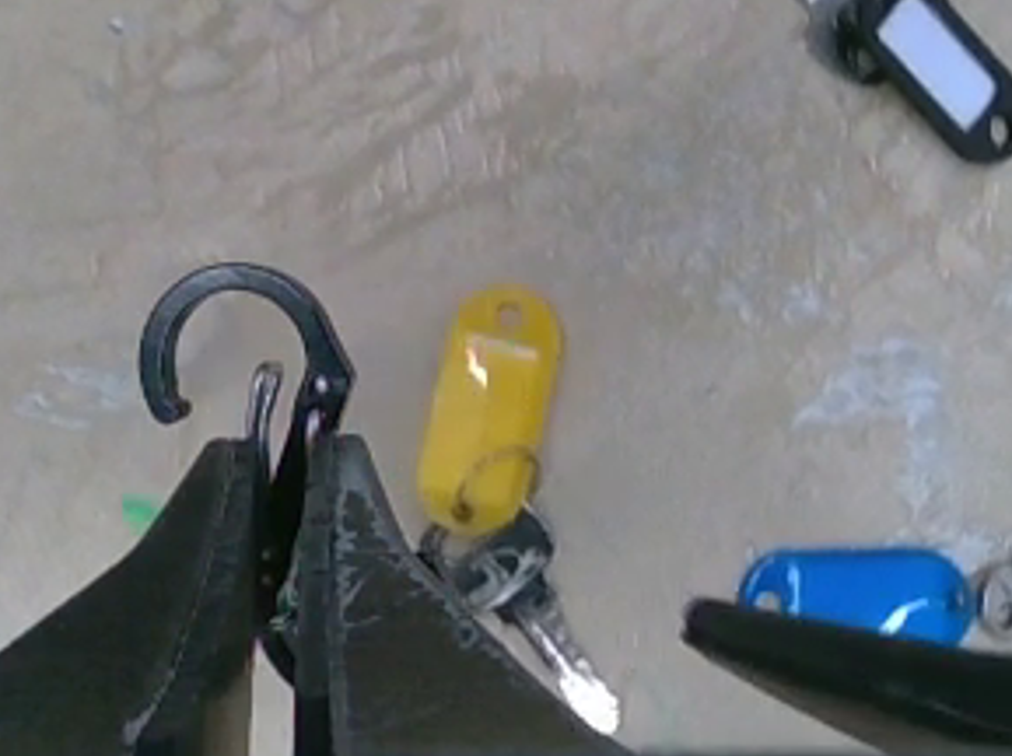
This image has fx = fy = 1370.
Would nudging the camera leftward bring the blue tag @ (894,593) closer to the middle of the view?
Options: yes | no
no
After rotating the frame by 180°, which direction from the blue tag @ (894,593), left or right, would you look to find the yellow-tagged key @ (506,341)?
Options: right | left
right
